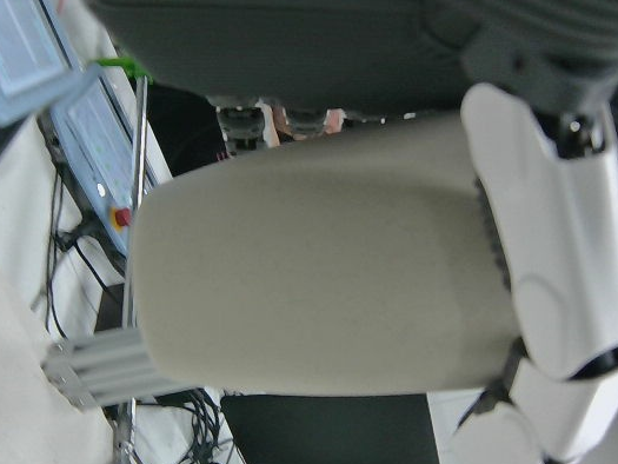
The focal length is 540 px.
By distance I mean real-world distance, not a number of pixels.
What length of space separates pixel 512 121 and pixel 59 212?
545 millimetres

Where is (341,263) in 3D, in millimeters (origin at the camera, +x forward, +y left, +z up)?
(111, -7, -6)

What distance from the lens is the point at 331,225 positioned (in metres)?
0.11

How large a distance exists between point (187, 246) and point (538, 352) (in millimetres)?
78

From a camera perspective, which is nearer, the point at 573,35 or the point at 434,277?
the point at 573,35

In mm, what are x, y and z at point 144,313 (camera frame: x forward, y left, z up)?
(132, 40, -20)

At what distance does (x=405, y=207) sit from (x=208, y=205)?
4.6 centimetres

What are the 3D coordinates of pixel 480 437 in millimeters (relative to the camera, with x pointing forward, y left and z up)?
(109, -35, -42)

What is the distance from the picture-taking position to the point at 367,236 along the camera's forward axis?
0.11 m

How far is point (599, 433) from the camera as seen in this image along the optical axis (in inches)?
3.58

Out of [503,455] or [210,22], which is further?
[503,455]

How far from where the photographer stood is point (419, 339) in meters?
0.11

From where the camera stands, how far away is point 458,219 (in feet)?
0.34

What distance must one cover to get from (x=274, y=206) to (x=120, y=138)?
596mm

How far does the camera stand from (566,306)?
79 mm

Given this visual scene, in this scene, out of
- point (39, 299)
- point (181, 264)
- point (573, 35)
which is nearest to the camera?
point (573, 35)

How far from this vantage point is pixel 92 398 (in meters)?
0.44

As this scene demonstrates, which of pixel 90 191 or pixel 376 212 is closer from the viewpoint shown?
pixel 376 212

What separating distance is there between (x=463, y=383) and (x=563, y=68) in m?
0.07

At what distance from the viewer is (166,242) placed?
0.13 m

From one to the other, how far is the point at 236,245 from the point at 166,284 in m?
0.02

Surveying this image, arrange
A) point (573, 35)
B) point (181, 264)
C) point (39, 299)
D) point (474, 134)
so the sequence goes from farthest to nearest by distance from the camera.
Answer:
point (39, 299) → point (181, 264) → point (474, 134) → point (573, 35)

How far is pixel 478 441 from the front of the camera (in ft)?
0.36
